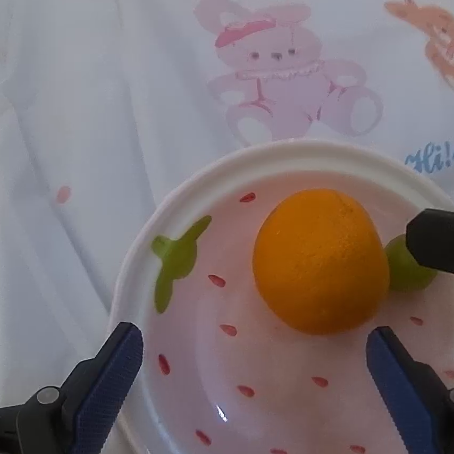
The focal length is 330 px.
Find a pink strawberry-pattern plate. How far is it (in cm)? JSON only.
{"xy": [265, 420], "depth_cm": 13.9}
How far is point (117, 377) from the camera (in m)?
0.089
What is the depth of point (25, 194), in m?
0.152
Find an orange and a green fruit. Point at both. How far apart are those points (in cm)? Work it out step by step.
Orange: pixel (320, 268), depth ≈ 12.0 cm
Green fruit: pixel (409, 276), depth ≈ 14.9 cm
Difference across the image ≈ 5.3 cm
Depth difference = 14.9 - 12.0 = 2.9 cm
Total distance = √(difference across the image² + depth difference²) = √(5.3² + 2.9²) = 6.0 cm
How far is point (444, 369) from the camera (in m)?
0.146
